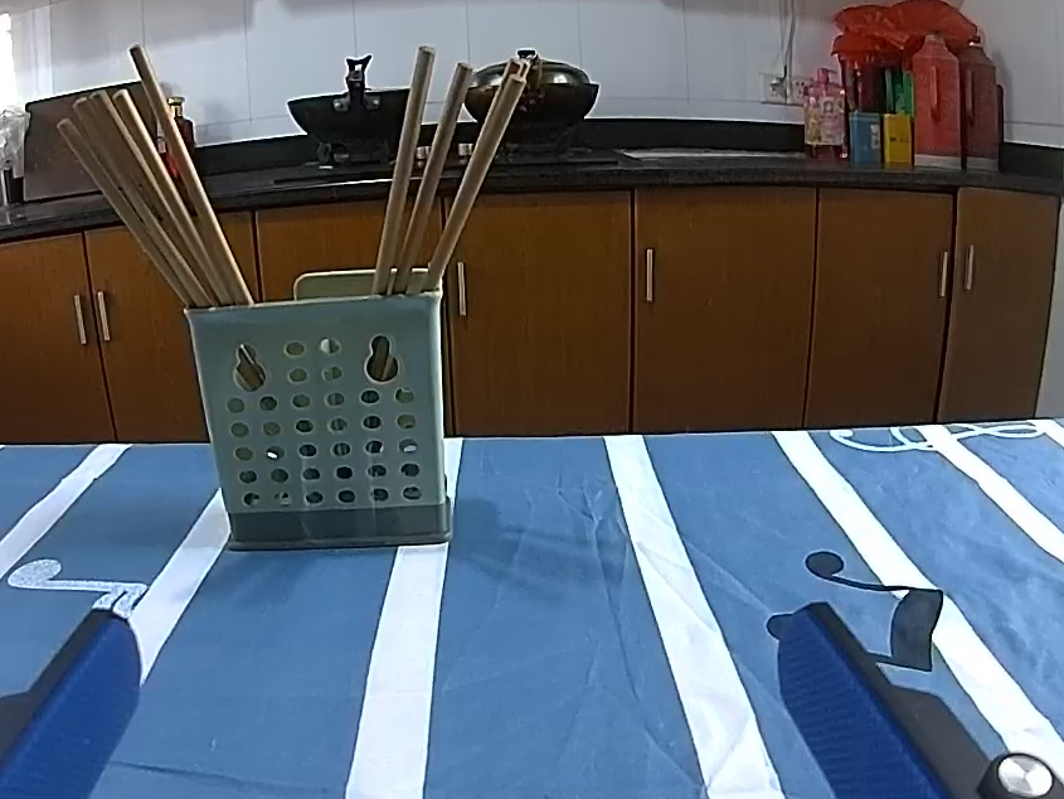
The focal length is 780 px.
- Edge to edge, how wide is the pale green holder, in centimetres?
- 12.8 centimetres
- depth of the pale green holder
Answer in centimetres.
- 40.1 centimetres
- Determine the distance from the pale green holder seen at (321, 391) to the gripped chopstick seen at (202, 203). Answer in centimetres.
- 11.5 centimetres
